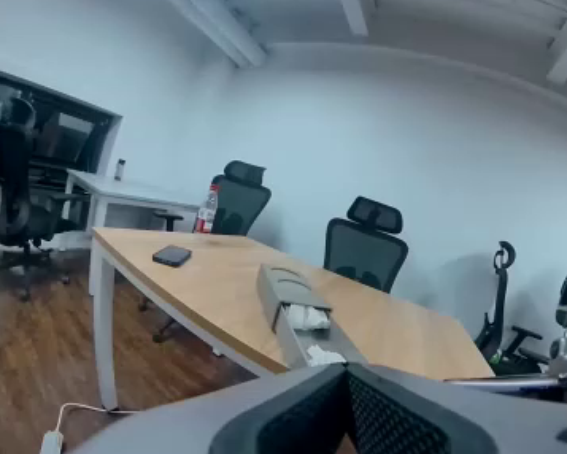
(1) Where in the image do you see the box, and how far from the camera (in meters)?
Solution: (x=288, y=284), 0.56m
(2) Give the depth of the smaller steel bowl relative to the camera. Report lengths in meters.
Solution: no smaller steel bowl in view
